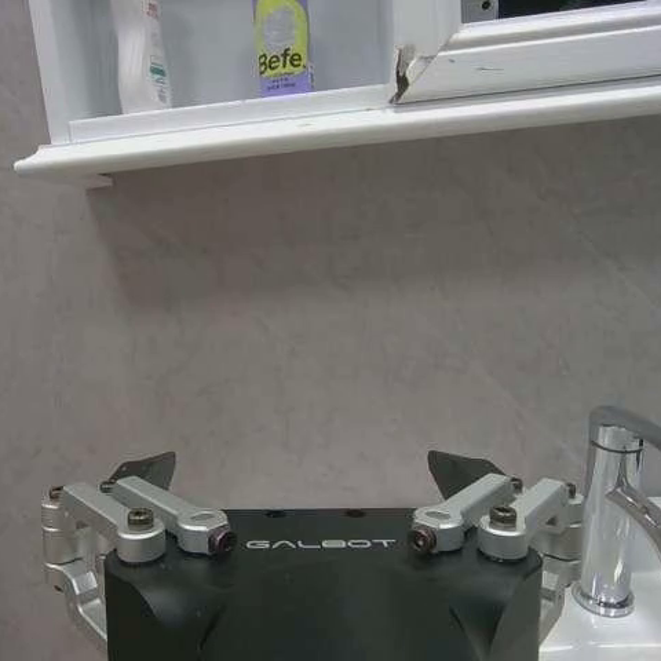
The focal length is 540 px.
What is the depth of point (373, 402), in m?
0.548
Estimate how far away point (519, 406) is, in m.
0.539
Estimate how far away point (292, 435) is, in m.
0.561
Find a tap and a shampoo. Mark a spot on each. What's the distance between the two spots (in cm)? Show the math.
Tap: at (625, 506), depth ≈ 43.7 cm
Shampoo: at (282, 48), depth ≈ 41.4 cm
Offset in the image plane ≈ 45.7 cm
Depth offset = 43.7 - 41.4 = 2.3 cm
Total distance = sqrt(offset in the image plane^2 + depth offset^2) = sqrt(45.7^2 + 2.3^2) = 45.8 cm
